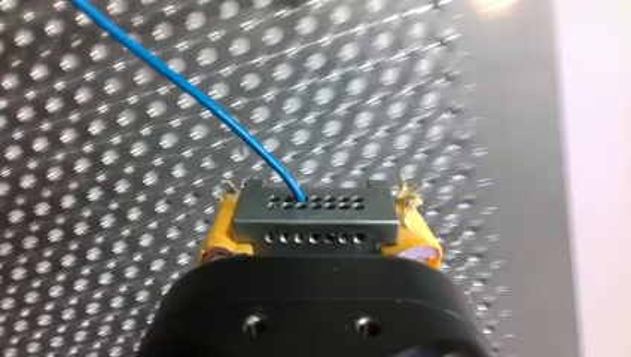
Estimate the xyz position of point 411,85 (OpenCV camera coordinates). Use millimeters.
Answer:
(58, -59, 267)

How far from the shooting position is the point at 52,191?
0.300m

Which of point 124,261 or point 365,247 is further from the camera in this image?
point 124,261

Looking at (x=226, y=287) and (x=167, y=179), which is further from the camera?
(x=167, y=179)

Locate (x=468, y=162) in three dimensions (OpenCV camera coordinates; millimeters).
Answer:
(97, -13, 281)

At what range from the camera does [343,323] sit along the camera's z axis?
74 millimetres

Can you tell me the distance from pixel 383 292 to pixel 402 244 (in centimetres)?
4.0

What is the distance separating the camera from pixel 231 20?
0.842ft

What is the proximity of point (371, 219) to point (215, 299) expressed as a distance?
0.052 meters

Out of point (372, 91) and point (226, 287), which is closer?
point (226, 287)

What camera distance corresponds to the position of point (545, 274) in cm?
30.7

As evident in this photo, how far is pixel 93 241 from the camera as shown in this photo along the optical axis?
0.309 metres

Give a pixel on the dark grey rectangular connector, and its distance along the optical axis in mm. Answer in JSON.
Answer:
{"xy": [313, 213], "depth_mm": 120}

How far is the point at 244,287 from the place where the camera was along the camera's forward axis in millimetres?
82

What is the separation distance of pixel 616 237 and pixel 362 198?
0.848ft

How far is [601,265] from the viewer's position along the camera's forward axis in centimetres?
30.6

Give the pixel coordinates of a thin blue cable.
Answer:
(188, 88)

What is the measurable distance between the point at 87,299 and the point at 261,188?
25.9 cm

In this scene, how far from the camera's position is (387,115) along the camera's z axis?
27.3cm
